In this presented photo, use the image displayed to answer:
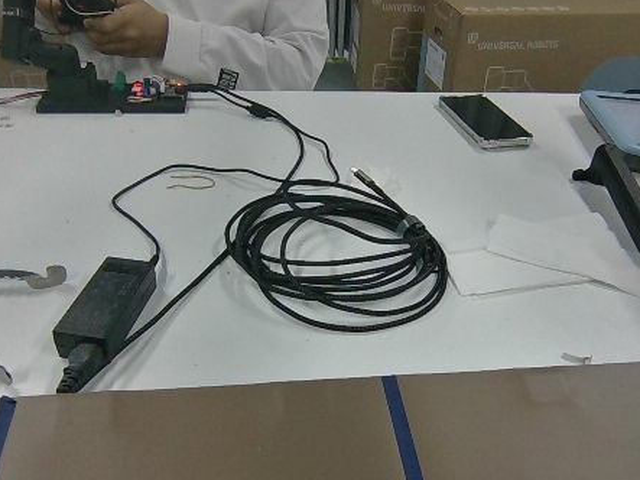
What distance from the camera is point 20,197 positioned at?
2.522 feet

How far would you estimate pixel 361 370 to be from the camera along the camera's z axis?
0.558 meters

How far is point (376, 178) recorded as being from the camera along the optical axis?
0.828 metres

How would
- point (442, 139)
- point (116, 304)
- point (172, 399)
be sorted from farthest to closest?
1. point (442, 139)
2. point (116, 304)
3. point (172, 399)

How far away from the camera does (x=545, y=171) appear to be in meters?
0.858

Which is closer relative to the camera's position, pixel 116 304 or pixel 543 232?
pixel 116 304

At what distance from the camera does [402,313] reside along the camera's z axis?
2.025 feet

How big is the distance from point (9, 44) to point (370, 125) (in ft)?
1.627

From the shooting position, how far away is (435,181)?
828 millimetres

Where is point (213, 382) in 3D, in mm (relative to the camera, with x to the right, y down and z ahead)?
(-86, 115, 544)

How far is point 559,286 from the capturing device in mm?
656

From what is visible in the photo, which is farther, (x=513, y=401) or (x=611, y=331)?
(x=611, y=331)

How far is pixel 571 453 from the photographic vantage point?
395 millimetres

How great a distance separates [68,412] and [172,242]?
306 mm

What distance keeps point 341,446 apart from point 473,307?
0.272 meters

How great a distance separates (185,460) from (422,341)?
0.869ft

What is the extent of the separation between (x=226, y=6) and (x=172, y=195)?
1.874 feet

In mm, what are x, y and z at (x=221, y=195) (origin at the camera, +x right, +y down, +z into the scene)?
(-112, -50, 785)

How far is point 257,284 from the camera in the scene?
651 millimetres

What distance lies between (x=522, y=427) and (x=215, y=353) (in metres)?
0.269

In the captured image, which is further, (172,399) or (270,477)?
(172,399)

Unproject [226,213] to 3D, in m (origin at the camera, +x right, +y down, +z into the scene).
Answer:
(-0.103, -0.029, 0.756)

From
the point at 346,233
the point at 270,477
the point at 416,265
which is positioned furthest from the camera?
the point at 346,233
